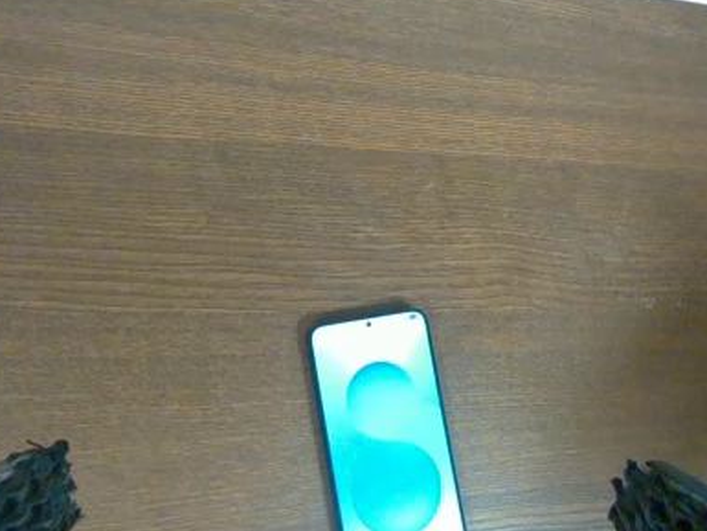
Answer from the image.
Question: Is it more than 30 centimetres from the camera to the point at (221,15)? Answer yes or no.
Answer: Yes.

Question: Distance of the point at (252,94) from the lens, in cm? Reply in plain English.
Answer: Its depth is about 37.5 centimetres.

Question: At what distance from the camera does the point at (662,497) appear, in cm? Reply in plain English.
Answer: Looks like 8.6 centimetres.

Question: depth from camera for the point at (22,478)
Give it in cm. Reply in plain English.
Answer: About 8.4 centimetres.

Question: So how far is the point at (221,15) from the point at (379,394), in cm? Reply in plain English.
Answer: I'd say 25.5 centimetres.

